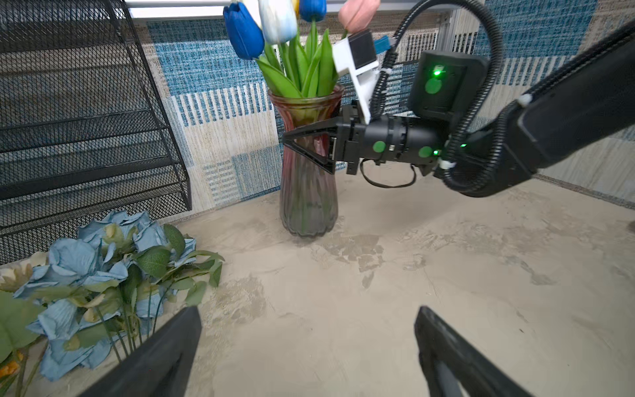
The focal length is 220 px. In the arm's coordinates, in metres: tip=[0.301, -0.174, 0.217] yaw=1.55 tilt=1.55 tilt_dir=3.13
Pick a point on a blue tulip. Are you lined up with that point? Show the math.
Blue tulip: pixel (243, 30)
Where the gripper would land if it went straight down: below the image
Gap right in the image ~ -0.050 m
Gap up in the image ~ 0.216 m
Image right, in the arm's axes = (cos(yaw), sin(yaw)) = (cos(1.55), sin(1.55)) = (0.021, 1.000)
Image up, in the arm's axes = (-sin(yaw), cos(yaw)) = (-1.000, 0.021)
Move = gap right * image right + gap up * image up = -0.050 * (0.021, 1.000) + 0.216 * (-1.000, 0.021) = (-0.217, -0.045) m
Target = tip + move = (0.301, -0.174) + (-0.217, -0.045) = (0.084, -0.219) m
Distance to move = sqrt((-0.217)**2 + (-0.045)**2) = 0.222 m
Lined up (within 0.02 m)? 0.222 >= 0.02, so no
